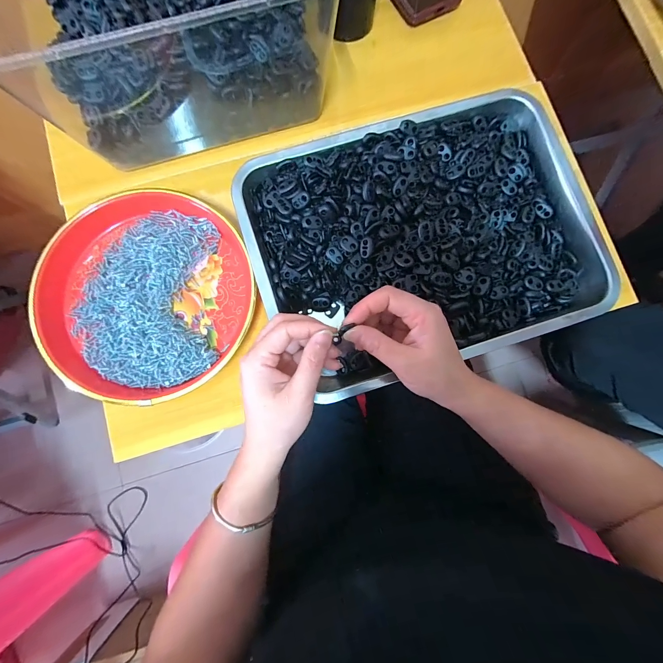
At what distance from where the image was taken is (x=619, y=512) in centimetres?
23.9

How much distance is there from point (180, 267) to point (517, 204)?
38.3 centimetres

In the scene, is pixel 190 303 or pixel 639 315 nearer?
pixel 190 303

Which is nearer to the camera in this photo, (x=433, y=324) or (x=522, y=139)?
(x=433, y=324)

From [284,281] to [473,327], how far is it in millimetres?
195

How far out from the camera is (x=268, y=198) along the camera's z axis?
0.328 meters

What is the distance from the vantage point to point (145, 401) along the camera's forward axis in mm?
298

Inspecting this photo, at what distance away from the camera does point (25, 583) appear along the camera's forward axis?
0.639 metres

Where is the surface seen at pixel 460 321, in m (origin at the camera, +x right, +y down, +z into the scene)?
(0.128, -0.010, 0.305)

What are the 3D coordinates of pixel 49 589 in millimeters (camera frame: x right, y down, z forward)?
(-620, 567, 677)

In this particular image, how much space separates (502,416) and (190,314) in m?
0.321

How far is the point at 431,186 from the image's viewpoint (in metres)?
0.332

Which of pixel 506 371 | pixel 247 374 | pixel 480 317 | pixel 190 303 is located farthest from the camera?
pixel 506 371

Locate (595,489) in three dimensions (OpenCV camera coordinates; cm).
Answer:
(21.4, 12.7, 24.9)

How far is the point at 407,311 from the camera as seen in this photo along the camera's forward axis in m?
0.236

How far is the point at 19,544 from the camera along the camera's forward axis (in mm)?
715

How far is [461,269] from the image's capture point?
0.305 m

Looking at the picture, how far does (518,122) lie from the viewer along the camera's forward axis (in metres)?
0.365

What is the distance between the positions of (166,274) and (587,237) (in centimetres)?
45.8

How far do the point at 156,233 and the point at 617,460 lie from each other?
1.624 feet

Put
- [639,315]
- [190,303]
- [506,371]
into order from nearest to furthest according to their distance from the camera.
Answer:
[190,303] < [639,315] < [506,371]

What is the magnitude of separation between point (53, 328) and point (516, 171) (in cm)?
53.2

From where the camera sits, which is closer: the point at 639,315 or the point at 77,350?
the point at 77,350
